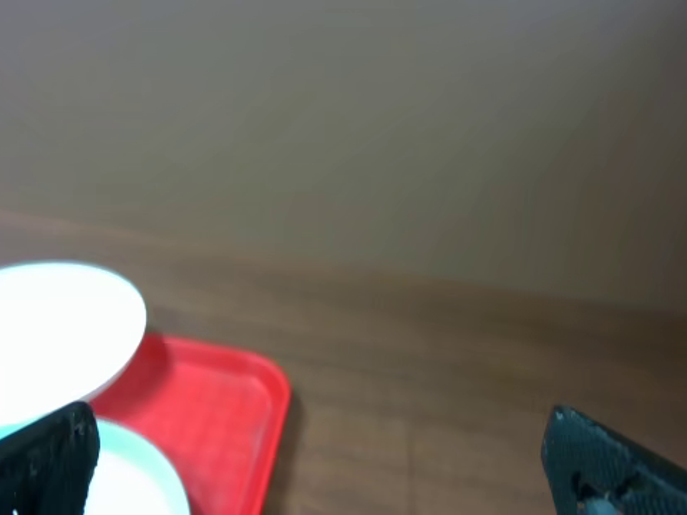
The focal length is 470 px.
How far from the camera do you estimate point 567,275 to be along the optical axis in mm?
612

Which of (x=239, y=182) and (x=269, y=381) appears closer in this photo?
(x=269, y=381)

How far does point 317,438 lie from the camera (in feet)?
1.116

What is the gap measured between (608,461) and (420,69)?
50.3 cm

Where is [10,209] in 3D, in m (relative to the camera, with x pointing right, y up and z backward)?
(-0.460, 0.066, -0.614)

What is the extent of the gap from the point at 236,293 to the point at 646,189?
48.7cm

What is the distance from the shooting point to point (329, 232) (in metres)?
0.614

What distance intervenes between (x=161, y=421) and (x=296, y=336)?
0.158 m

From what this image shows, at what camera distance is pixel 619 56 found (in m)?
0.495

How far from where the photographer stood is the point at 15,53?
541 millimetres

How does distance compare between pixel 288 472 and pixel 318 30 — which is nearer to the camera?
pixel 288 472

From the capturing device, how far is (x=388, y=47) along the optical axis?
0.508 meters

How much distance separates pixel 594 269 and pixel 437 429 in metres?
0.363

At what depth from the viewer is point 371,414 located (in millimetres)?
373

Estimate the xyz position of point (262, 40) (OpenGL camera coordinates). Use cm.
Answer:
(-9.1, 24.4, -51.6)

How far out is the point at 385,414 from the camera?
376mm

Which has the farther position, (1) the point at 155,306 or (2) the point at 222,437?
(1) the point at 155,306

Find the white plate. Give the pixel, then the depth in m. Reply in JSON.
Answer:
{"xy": [10, 341], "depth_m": 0.374}
